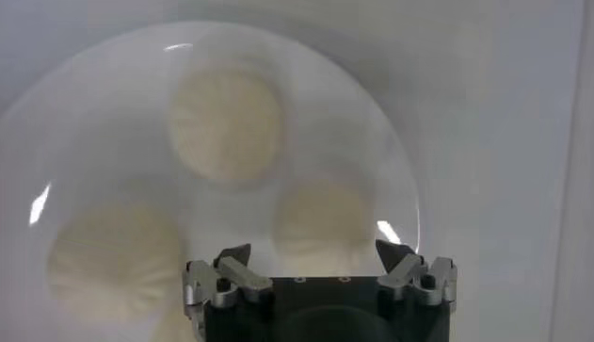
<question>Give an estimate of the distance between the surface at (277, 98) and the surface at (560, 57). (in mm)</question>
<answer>Roughly 309 millimeters.</answer>
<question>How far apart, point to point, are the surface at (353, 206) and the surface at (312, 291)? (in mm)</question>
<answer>Roughly 116 millimeters.</answer>
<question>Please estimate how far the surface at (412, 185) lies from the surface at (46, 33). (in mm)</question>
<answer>Roughly 287 millimeters.</answer>
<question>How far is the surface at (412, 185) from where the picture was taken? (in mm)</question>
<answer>Roughly 252 millimeters.</answer>
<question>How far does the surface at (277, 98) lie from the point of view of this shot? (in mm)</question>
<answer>Roughly 240 millimeters.</answer>
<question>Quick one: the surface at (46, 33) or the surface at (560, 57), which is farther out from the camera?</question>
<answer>The surface at (560, 57).</answer>
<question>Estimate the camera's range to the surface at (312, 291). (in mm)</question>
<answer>Roughly 152 millimeters.</answer>
